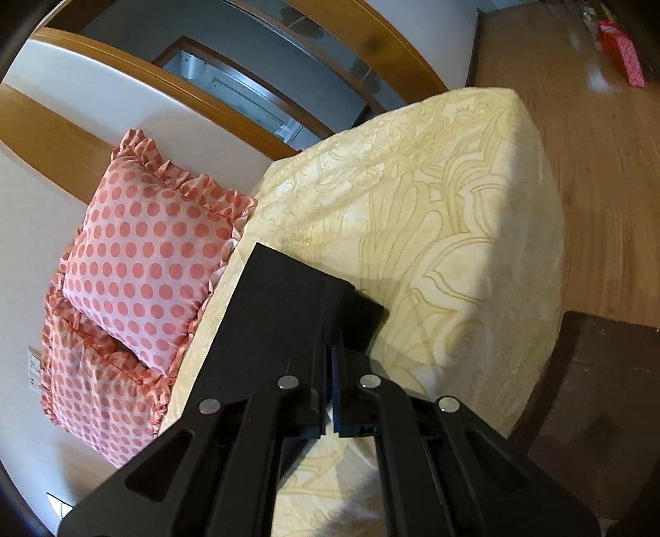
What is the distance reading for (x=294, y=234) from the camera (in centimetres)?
22.5

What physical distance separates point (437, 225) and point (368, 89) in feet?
4.729

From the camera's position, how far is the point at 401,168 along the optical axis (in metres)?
0.147

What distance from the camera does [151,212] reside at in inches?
14.80

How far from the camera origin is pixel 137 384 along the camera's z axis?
430 mm

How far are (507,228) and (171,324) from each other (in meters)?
0.499

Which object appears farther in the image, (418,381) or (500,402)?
(418,381)

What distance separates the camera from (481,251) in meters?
0.089

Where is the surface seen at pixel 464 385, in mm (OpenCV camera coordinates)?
(48, 41, 75)

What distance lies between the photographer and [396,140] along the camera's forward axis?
0.544ft

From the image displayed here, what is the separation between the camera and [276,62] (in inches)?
68.79

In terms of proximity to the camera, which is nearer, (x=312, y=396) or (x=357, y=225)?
(x=312, y=396)

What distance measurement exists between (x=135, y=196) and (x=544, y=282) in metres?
0.559

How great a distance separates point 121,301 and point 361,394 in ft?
1.632

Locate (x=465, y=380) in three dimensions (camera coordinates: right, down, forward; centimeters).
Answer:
(4.9, 3.9, 7.6)

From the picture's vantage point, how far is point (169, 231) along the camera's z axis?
1.260ft

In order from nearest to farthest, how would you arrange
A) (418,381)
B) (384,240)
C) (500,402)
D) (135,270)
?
(500,402) → (418,381) → (384,240) → (135,270)

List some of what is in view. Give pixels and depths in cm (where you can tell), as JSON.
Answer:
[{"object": "cream bedspread", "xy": [433, 207], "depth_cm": 11.7}, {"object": "pants", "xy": [289, 302]}, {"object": "dark cabinet", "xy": [598, 393]}]
